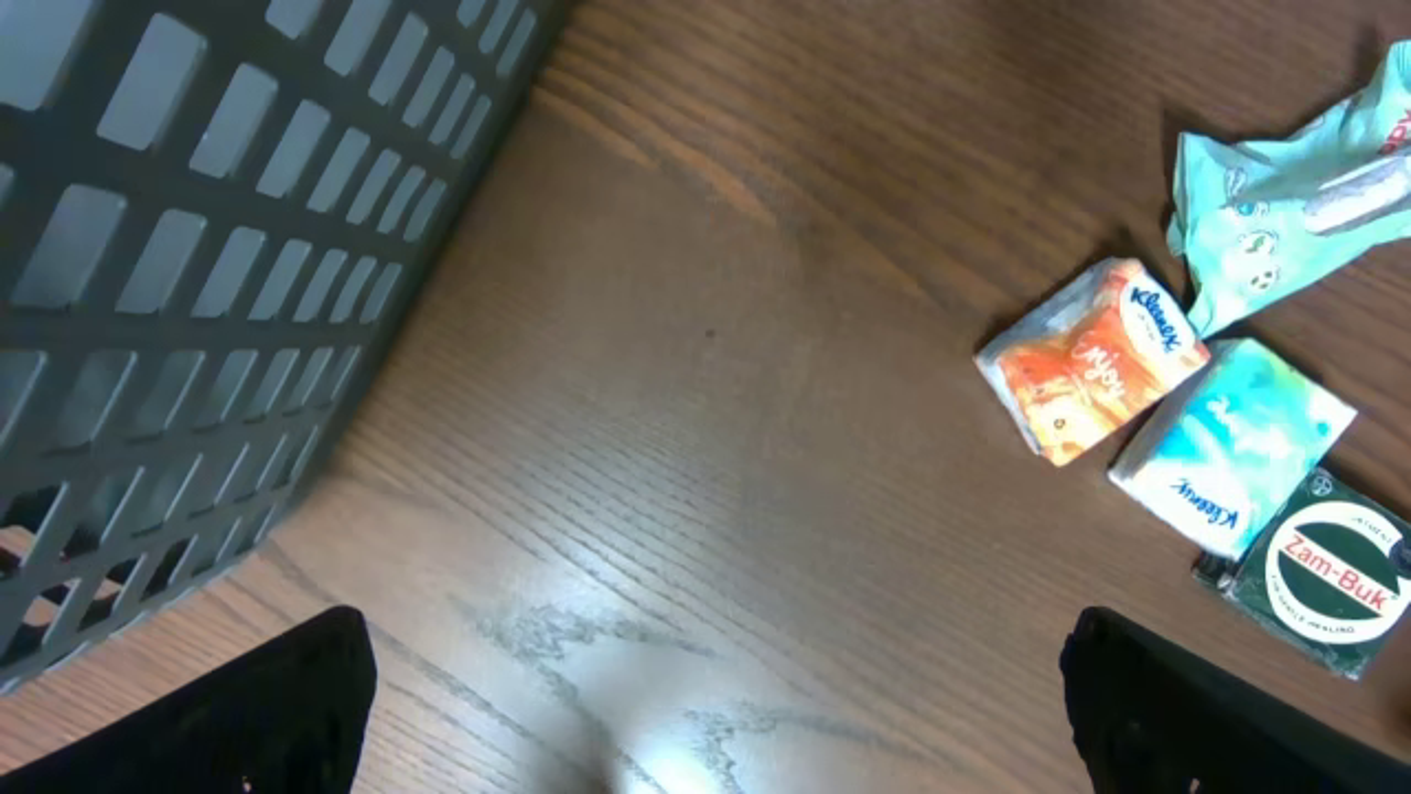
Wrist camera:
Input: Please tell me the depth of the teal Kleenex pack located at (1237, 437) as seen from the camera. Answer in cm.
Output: 27.2 cm
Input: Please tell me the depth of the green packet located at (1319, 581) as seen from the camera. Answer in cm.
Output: 27.7 cm
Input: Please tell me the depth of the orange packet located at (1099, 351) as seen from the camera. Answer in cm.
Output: 27.2 cm
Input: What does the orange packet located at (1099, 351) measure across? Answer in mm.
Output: 74 mm
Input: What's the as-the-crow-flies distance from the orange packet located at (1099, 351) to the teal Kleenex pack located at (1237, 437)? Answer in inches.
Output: 2.5 in
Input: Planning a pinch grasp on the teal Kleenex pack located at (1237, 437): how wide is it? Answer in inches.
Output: 2.9 in
